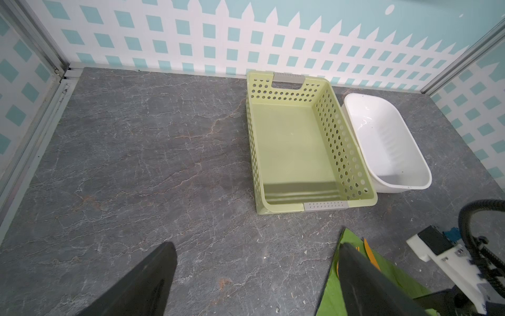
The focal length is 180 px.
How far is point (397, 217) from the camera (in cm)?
39.3
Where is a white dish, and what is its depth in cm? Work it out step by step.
Pixel: (388, 142)
Edges: (367, 95), (407, 190)
Size in the image = sqrt((407 - 367)^2 + (190 - 95)^2) = 103 px
Physical size: about 25.2 cm
Depth = focal length * physical size / size in the image = 180 * 25.2 / 103 = 44.0 cm
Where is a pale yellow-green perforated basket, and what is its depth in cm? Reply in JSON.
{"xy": [297, 142], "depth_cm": 43.0}
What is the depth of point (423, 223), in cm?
39.9
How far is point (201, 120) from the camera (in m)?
0.410
